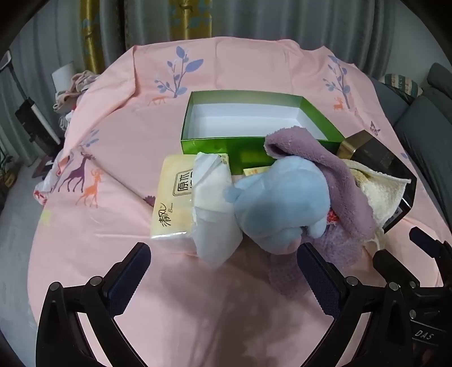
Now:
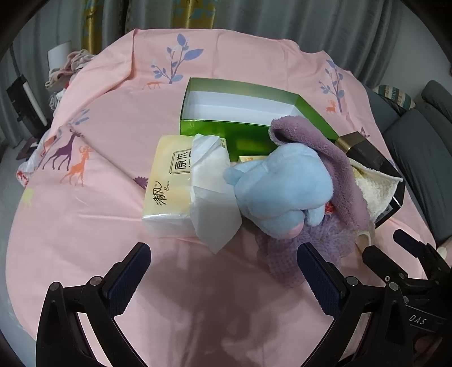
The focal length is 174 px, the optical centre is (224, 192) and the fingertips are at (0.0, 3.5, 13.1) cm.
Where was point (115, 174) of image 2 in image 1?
[126, 195]
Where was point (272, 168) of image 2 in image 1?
[267, 185]
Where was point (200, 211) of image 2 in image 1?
[201, 230]
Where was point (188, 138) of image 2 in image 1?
[190, 157]
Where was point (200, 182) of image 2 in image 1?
[201, 202]
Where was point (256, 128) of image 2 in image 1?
[258, 140]
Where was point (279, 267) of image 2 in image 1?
[281, 280]
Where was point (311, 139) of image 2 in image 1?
[307, 151]
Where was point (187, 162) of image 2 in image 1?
[189, 183]
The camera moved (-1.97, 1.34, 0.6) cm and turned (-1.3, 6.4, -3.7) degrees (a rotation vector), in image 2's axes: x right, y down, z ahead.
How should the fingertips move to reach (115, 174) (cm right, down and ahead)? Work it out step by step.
Match in image 1: (126, 195)
Lens distortion: too large to triangulate
Depth ~ 20.5 cm
Right of the camera ~ -15.0 cm
Down from the camera ~ -2.6 cm
From the fingertips = (right, down, depth) - fingertips = (-15.0, -2.6, 20.5) - (0.0, 3.5, 13.1) = (-15.0, -6.1, 7.4) cm
If I closed now, would that point be between the fingertips? no
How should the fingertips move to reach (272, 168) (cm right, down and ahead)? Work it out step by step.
Match in image 1: (267, 185)
Lens distortion: small
Without the rotation = (267, 185) rotated by (1.3, -6.4, 3.7) degrees = (247, 183)
Shift in x = 247 - 272 = -25 px
Pixels from centre = 247 - 224 = 23 px
Depth = (focal length * move right - pixels from centre * move ahead) / shift = (174 * (-1.97) - 23 * 0.6) / (-25) = (-342.78 - 13.8) / (-25) = -356.58 / (-25) = 14.3 cm
Right of the camera = (x - centre x) * depth / focal length = (272 - 224) * 14.3 / 174 = 3.9 cm
Down from the camera = (y - centre y) * depth / focal length = (168 - 192) * 14.3 / 174 = -2.0 cm
From the fingertips = (right, down, depth) - fingertips = (3.9, -2.0, 14.3) - (0.0, 3.5, 13.1) = (3.9, -5.5, 1.2) cm
If I closed now, would that point be between the fingertips? no
